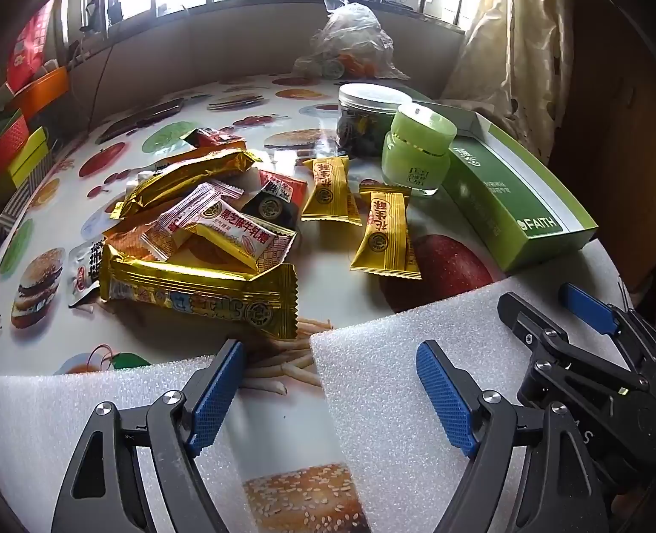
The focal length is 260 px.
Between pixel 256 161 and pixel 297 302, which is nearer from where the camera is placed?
pixel 297 302

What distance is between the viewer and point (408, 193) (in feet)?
0.597

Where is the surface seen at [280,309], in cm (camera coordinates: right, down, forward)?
(-2.3, 2.0, 12.3)

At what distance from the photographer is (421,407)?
10.1cm

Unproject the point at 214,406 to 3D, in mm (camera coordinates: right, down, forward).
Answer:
(-39, 47, 74)

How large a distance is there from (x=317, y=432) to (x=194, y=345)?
74 mm

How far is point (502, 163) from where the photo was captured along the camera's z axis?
10.29 inches

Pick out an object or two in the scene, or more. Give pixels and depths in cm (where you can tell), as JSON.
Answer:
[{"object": "green jar", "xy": [418, 149], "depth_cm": 16.5}, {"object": "white lid", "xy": [374, 95], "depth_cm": 19.6}, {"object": "plastic bag", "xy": [352, 40]}]

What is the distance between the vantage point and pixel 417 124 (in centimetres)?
15.3

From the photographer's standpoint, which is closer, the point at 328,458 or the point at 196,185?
the point at 328,458

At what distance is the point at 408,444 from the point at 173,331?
13.0cm

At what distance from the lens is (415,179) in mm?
182

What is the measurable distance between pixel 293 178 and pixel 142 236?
0.402ft

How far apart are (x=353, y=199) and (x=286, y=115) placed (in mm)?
204

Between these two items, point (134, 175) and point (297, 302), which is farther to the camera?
point (134, 175)

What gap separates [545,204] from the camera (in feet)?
0.702

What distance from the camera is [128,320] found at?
120 millimetres

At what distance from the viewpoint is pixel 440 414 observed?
0.080 meters
